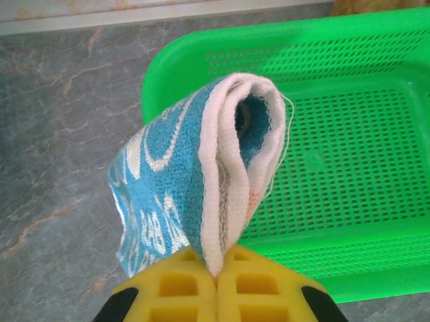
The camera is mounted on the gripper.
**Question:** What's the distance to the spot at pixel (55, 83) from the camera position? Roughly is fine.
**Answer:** 0.36 m.

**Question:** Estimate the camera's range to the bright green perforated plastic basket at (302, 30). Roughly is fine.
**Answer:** 0.26 m.

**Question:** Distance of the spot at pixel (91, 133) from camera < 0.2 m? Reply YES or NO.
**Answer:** NO.

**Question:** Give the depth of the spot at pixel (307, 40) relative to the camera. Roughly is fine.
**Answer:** 0.27 m.

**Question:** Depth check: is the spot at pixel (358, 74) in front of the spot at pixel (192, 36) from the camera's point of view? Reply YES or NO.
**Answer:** NO.

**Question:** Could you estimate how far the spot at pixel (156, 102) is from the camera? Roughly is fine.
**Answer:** 0.25 m.

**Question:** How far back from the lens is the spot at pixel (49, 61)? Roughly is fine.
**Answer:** 0.36 m.

